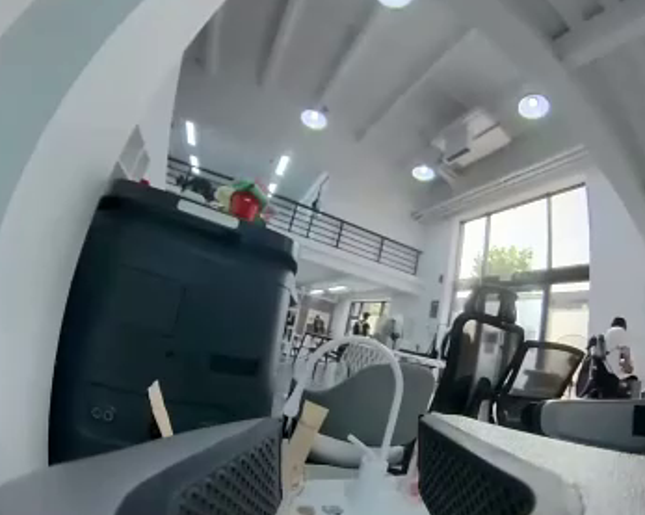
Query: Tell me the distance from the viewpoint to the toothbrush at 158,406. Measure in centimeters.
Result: 37.4cm
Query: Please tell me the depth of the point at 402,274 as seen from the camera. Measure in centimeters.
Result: 704.9cm
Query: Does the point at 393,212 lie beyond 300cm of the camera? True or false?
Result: True
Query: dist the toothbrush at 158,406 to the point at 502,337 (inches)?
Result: 53.1in
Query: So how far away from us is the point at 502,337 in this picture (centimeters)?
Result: 113.0cm
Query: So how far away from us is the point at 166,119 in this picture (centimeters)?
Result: 274.0cm
